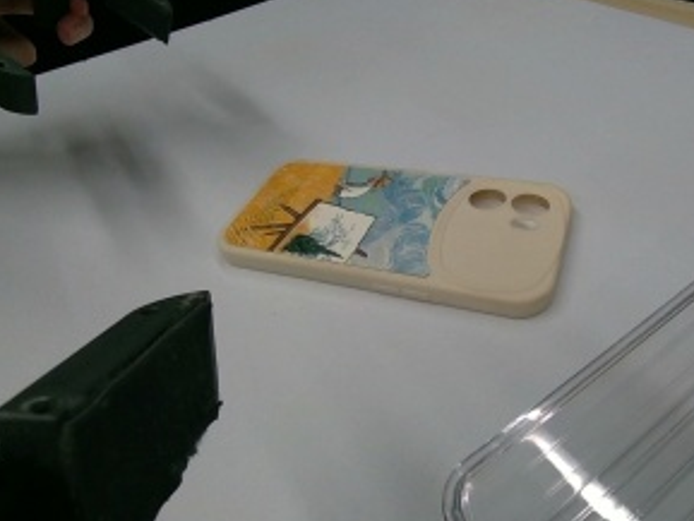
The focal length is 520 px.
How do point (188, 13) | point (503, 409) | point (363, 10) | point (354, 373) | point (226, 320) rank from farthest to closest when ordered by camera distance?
1. point (188, 13)
2. point (363, 10)
3. point (226, 320)
4. point (354, 373)
5. point (503, 409)

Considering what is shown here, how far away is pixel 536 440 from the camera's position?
0.174 m

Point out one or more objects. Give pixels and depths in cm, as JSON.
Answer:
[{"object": "tray", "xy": [668, 462], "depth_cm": 15.7}]

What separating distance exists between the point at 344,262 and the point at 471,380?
0.262 feet

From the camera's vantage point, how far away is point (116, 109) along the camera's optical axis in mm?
450

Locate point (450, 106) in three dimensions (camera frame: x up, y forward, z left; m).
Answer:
(0.103, 0.347, -0.070)

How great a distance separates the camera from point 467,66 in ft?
1.267

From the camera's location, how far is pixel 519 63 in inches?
14.67

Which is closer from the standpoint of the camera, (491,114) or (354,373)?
(354,373)

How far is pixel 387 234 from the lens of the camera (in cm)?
24.9

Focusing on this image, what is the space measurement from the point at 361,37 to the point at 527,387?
37.1cm

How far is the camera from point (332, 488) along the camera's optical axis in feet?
0.589

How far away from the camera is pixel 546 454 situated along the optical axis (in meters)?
0.169

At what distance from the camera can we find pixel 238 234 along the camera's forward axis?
0.895 feet

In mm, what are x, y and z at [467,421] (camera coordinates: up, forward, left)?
(-59, 185, -44)

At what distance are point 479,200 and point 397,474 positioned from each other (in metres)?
0.141

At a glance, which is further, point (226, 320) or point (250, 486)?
point (226, 320)

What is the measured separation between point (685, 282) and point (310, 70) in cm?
32.6
